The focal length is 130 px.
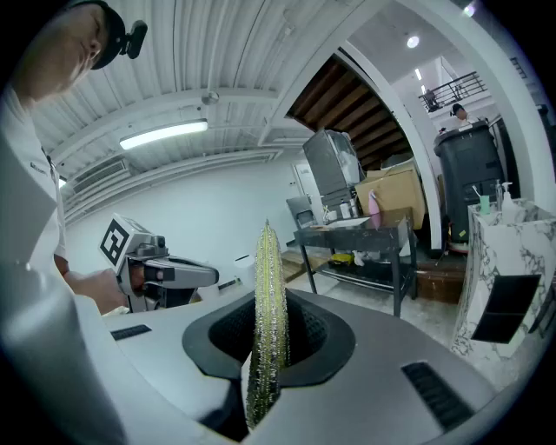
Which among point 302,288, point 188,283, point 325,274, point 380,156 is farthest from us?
point 380,156

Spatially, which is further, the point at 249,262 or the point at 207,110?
the point at 249,262

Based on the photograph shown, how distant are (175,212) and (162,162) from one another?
1068mm

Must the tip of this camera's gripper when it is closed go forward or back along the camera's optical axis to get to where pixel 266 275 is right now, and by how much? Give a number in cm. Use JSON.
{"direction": "back", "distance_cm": 2.6}

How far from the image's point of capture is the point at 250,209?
290.7 centimetres

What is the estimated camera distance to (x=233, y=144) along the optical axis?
2.568 metres

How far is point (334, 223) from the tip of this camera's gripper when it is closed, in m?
1.364

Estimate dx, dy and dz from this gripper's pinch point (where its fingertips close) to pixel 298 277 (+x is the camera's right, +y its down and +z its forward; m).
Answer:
(0.376, 0.857, 1.928)

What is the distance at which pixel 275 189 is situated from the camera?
10.510 ft

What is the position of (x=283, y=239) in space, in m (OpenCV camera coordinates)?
(0.189, 0.421, 3.142)

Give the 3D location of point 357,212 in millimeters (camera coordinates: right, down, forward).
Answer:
(796, -93, 1159)

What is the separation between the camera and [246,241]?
9.166ft

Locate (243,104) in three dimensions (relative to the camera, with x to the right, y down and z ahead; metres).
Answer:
(-0.507, -1.855, 1.639)

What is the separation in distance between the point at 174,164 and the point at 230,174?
1198 mm

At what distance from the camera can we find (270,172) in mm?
3196

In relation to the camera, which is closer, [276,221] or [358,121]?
[358,121]

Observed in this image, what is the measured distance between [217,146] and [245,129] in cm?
69.6

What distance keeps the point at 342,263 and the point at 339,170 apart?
111.0cm

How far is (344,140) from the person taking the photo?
5.127 ft

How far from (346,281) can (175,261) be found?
1312 mm

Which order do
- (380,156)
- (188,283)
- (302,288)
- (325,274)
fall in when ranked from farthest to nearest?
(380,156) → (302,288) → (325,274) → (188,283)

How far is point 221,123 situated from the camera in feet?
6.103

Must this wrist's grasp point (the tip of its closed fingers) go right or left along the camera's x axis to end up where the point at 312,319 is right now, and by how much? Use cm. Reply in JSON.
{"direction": "right", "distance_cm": 2.7}

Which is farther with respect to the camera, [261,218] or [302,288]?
[261,218]

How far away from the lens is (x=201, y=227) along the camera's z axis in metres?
2.469

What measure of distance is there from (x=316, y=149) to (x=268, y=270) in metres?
1.969

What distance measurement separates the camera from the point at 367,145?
7.084ft
